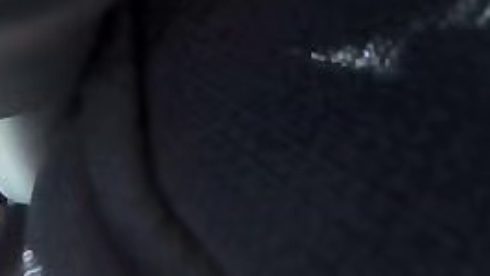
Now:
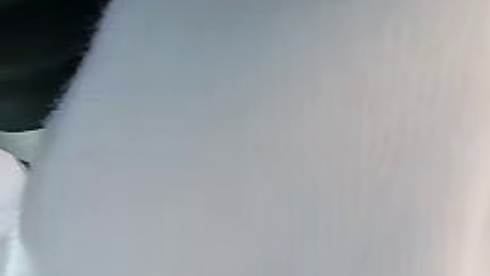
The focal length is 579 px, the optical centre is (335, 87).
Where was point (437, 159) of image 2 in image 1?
out of view
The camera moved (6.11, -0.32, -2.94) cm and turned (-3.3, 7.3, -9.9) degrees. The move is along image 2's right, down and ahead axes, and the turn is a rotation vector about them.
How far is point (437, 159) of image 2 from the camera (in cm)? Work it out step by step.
In image 1: out of view, so can't triangulate
Estimated depth ≈ 6.2 cm
